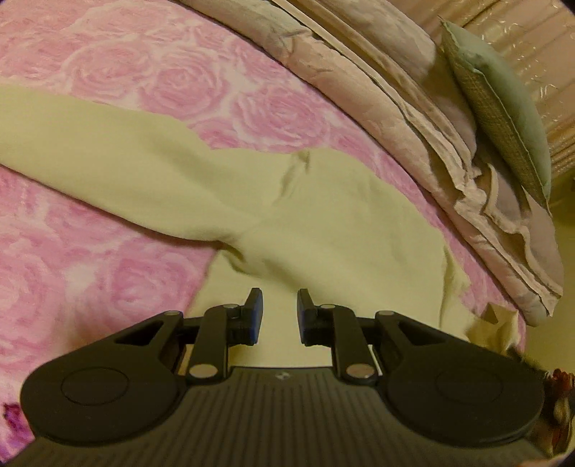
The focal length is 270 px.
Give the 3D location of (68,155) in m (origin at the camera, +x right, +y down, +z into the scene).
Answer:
(-0.196, -0.068, 0.182)

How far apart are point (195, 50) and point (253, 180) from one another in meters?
0.24

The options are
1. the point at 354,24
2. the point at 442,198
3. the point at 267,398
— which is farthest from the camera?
the point at 442,198

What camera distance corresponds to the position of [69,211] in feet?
0.56

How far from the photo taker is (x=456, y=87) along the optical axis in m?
0.35

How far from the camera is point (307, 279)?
0.764 feet

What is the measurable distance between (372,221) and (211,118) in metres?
0.22

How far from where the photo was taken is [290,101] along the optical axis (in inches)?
13.96

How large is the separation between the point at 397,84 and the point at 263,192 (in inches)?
11.93

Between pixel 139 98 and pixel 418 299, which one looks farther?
pixel 418 299

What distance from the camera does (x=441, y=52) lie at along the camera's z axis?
1.186ft

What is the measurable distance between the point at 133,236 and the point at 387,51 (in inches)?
16.83

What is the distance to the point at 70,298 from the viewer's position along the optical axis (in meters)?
0.15

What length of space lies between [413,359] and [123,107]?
1.016 feet

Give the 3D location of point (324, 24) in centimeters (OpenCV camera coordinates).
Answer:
(6.8, -32.5, 32.9)

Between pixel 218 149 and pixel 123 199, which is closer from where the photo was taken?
pixel 123 199

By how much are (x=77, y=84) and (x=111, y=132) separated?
0.10 m

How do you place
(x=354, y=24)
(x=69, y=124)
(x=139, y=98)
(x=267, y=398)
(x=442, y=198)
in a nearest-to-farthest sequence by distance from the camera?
1. (x=267, y=398)
2. (x=69, y=124)
3. (x=139, y=98)
4. (x=354, y=24)
5. (x=442, y=198)

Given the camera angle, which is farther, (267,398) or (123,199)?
(123,199)

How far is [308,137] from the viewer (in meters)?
0.34

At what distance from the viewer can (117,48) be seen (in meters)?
0.24

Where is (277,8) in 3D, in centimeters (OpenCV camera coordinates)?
(-0.6, -35.3, 31.9)

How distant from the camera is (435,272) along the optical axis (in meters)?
0.35
